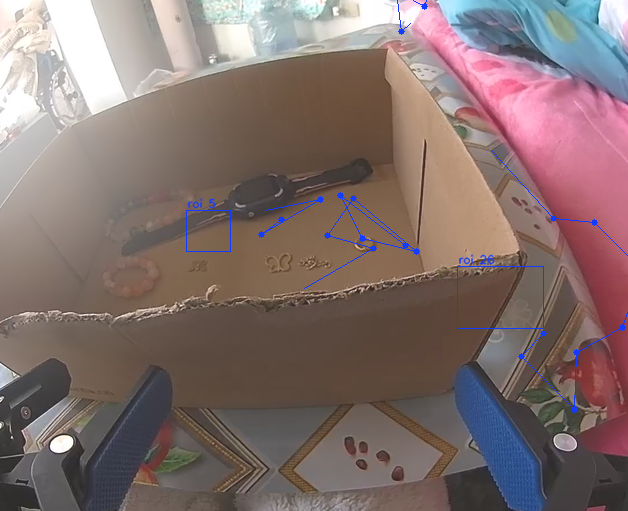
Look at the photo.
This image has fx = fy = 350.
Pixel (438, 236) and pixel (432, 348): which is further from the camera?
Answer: pixel (438, 236)
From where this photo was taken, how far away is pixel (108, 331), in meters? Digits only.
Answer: 0.103
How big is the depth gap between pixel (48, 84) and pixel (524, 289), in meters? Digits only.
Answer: 1.261
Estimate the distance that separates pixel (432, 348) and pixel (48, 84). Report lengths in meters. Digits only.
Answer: 2.314
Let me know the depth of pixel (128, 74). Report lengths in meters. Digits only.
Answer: 1.568
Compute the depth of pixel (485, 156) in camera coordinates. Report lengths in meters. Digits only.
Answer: 0.251
